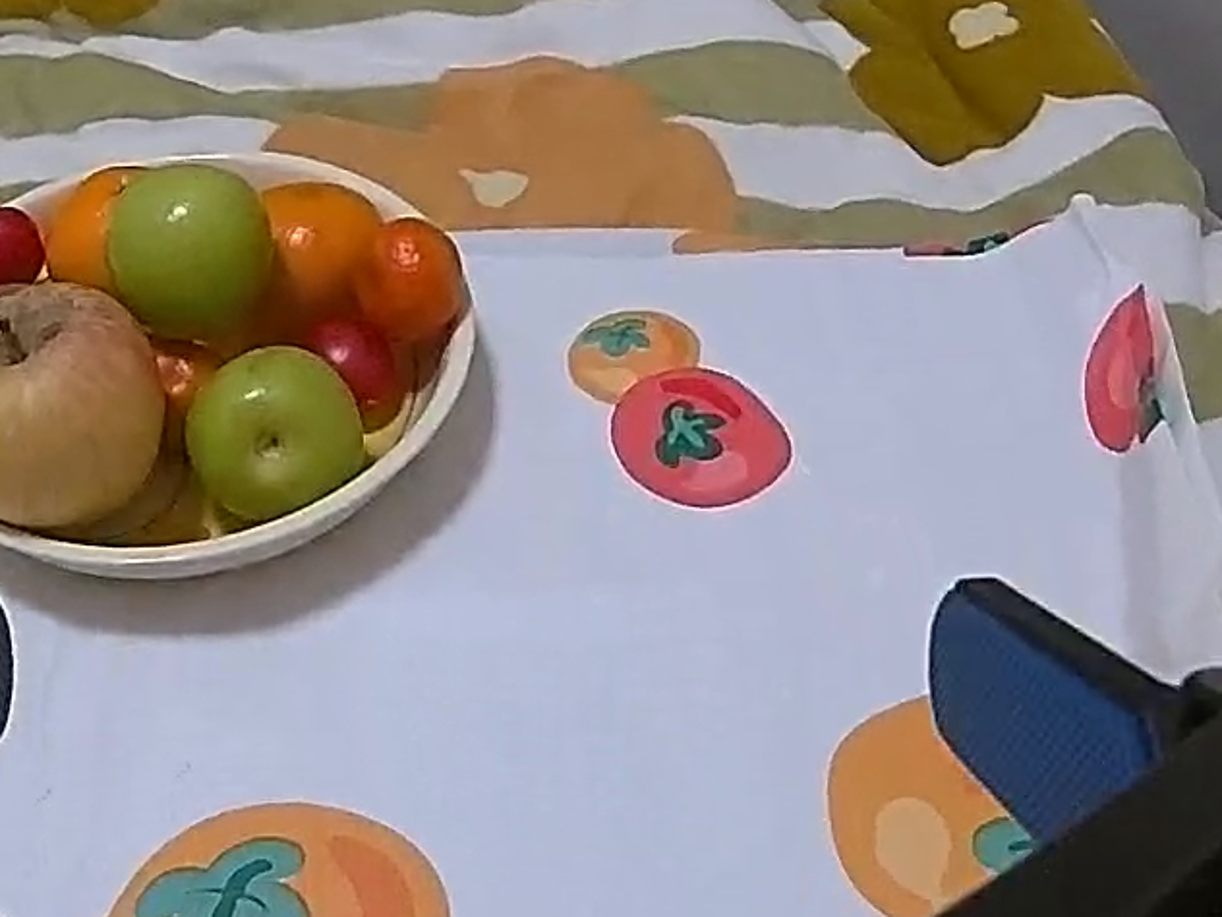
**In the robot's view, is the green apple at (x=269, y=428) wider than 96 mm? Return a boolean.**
False

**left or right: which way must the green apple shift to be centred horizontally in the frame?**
Right

